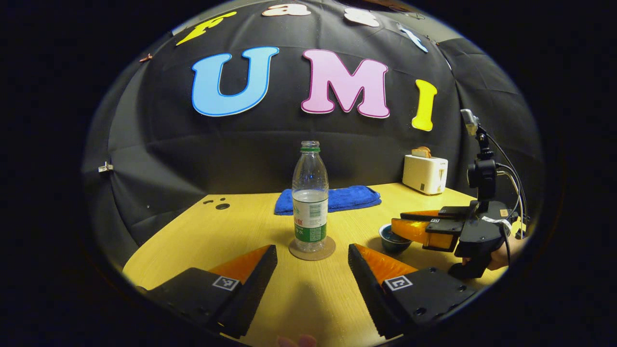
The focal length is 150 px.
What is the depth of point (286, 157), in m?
0.50
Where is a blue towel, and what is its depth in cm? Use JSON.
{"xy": [356, 196], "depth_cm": 46.7}
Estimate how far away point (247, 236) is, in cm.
30.0
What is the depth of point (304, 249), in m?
0.25
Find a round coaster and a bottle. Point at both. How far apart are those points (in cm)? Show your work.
Round coaster: pixel (324, 253), depth ≈ 24.4 cm
Bottle: pixel (309, 183), depth ≈ 21.5 cm
Offset in the image plane ≈ 14.9 cm
Depth offset = 24.4 − 21.5 = 2.9 cm
Total distance = √(offset in the image plane² + depth offset²) = √(14.9² + 2.9²) = 15.2 cm
